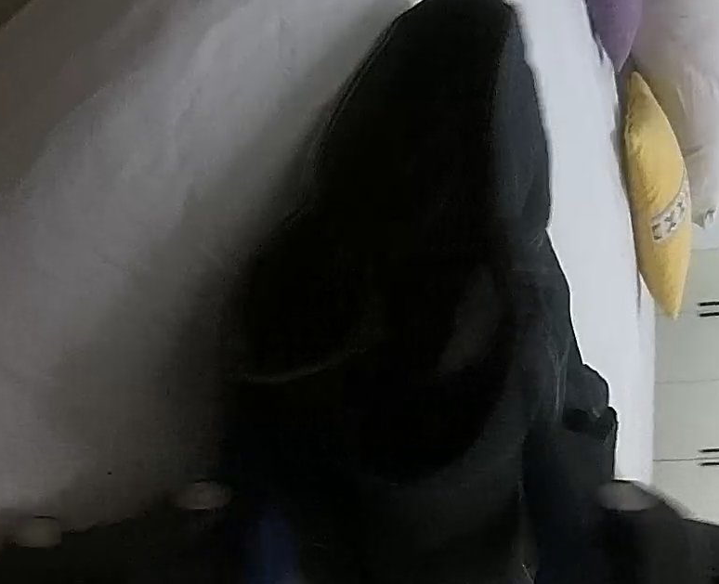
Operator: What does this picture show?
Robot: A dark piece of clothing or fabric lies on a white surface, with a yellow cushion and white drawers or cabinets off to the right.
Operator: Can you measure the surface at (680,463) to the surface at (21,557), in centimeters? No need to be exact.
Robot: The surface at (680,463) and the surface at (21,557) sit about 332 cm from each other.
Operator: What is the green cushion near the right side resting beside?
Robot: The cushion is yellow, not green, and it is beside a white surface.
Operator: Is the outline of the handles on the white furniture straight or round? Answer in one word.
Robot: Straight
